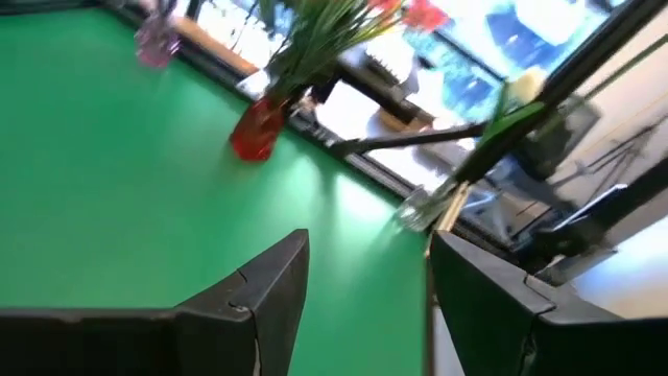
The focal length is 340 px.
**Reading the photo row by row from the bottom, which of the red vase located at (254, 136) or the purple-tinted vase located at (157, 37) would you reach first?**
The red vase.

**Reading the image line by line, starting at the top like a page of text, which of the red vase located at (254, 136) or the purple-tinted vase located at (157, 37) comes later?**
The red vase.

